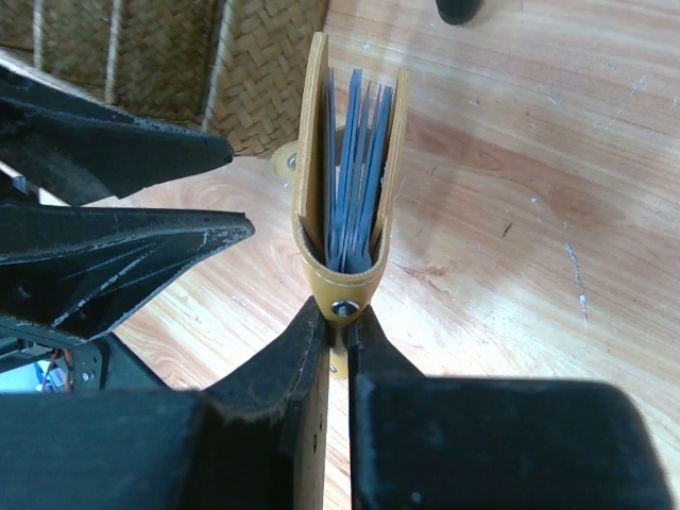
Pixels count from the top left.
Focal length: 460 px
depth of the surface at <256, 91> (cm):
21.8
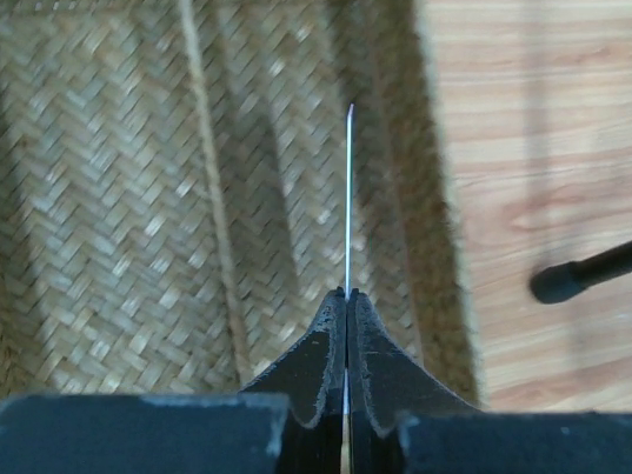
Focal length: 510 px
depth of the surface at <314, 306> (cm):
23.4
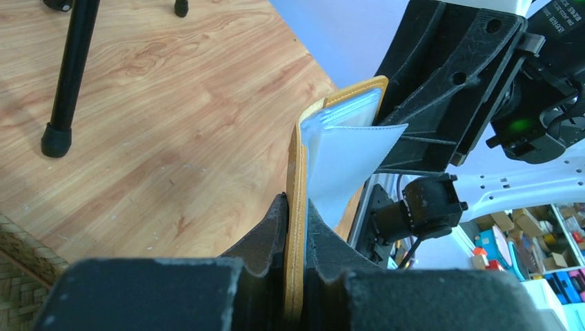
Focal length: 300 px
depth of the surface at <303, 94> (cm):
56.5
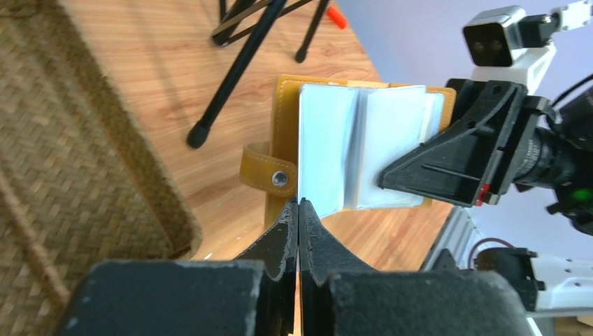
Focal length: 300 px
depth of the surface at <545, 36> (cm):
23.2
